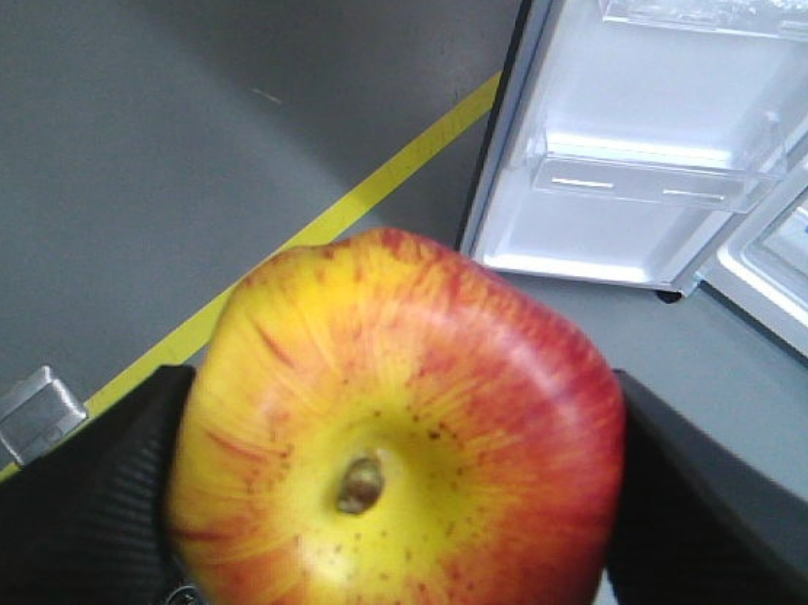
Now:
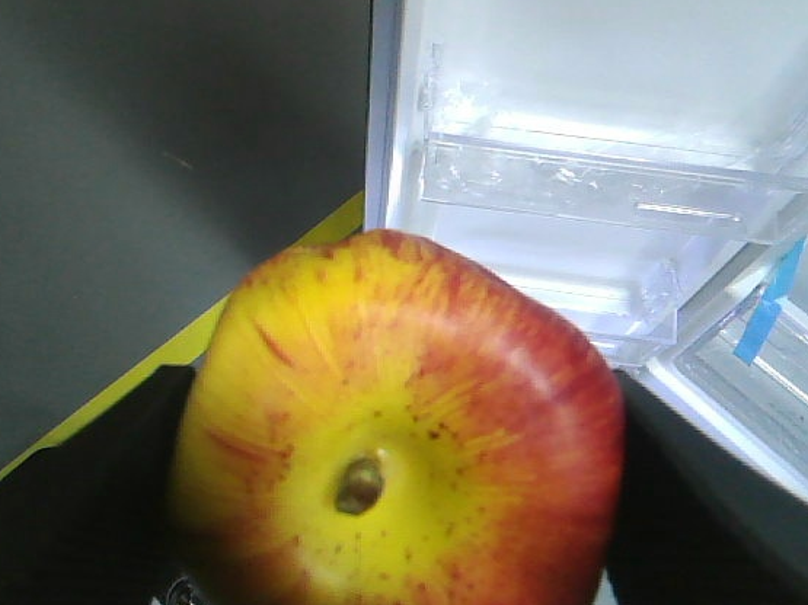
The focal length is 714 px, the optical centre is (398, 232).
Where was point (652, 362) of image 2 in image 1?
[725, 253]
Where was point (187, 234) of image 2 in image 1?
[284, 160]
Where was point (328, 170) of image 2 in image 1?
[407, 104]
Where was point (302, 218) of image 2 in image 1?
[387, 145]
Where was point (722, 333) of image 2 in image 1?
[796, 212]
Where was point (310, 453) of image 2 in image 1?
moved
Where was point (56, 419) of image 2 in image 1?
[183, 317]
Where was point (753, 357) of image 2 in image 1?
out of view
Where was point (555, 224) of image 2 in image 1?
[679, 79]
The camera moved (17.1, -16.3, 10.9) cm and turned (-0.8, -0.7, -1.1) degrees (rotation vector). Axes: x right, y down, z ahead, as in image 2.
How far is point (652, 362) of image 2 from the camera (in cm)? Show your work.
In image 1: (725, 253)
Lens distortion: small
Without the rotation = (725, 253) rotated by (0.8, 0.7, 1.1) degrees = (735, 250)
Shift in y = 250 - 362 = -112 px
Pixels from centre = 250 - 232 = 18 px
Depth = (focal length × move down - pixels from centre × move ahead) / shift = (714 × (-16.3) - 18 × 10.9) / (-112) = (-11638.2 - 196.2) / (-112) = -11834.4 / (-112) = 105.7 cm
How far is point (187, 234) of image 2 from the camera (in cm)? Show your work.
In image 1: (284, 160)
Lens distortion: small
Without the rotation = (284, 160) rotated by (0.8, 0.7, 1.1) degrees = (294, 148)
Shift in x = 294 - 187 = 107 px
Pixels from centre = 294 - 398 = -104 px
Depth = (focal length × move right - pixels from centre × move ahead) / shift = (714 × 17.1 - (-104) × 10.9) / 107 = (12209.4 - (-1133.6)) / 107 = 13343 / 107 = 124.7 cm
